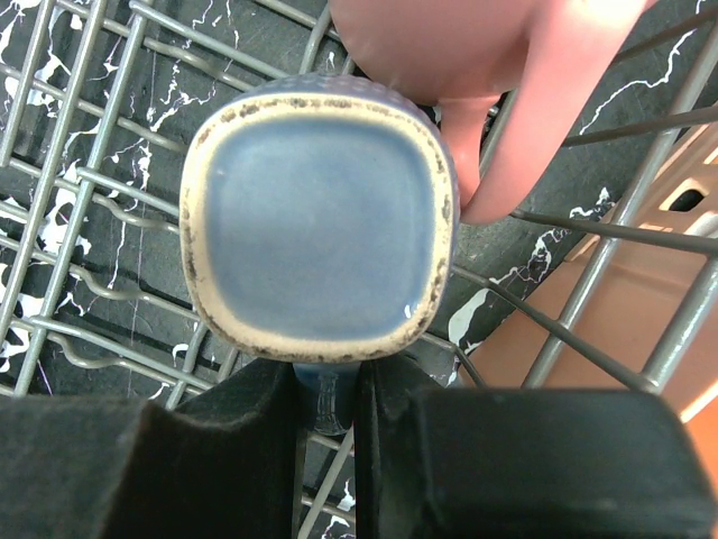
Not the pixel distance, the real one: how far is the spot at pixel (88, 362) from the spot at pixel (524, 329) (cm)? Just the number.
17.0

Distance of the spot at pixel (88, 362) from the lens (cm)? Just the number.
17.5

Which is closer: the spot at pixel (147, 393), the spot at pixel (693, 314)?
spot at pixel (693, 314)

